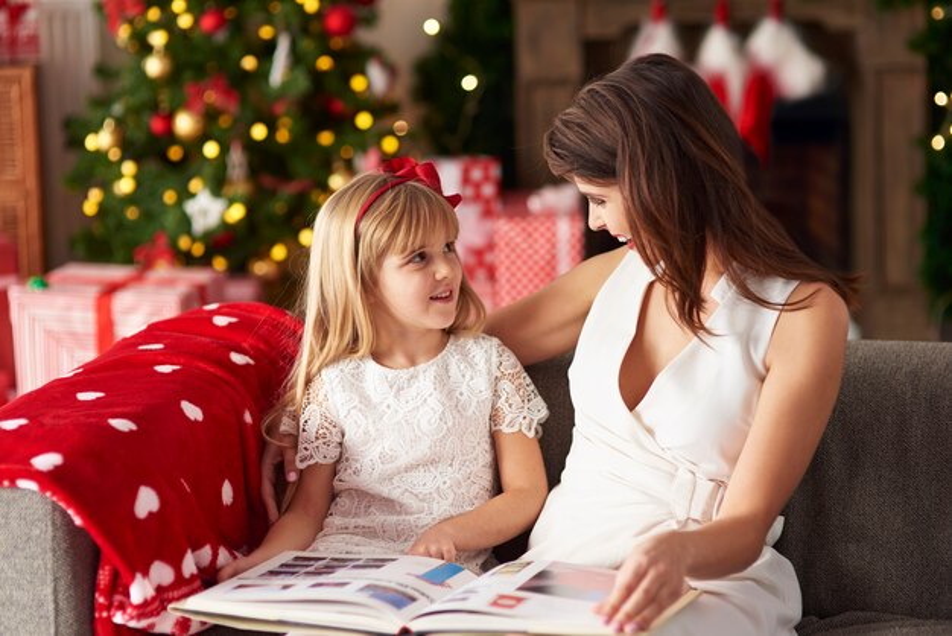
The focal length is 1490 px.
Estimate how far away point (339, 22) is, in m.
4.55
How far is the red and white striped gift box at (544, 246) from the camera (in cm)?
455.5
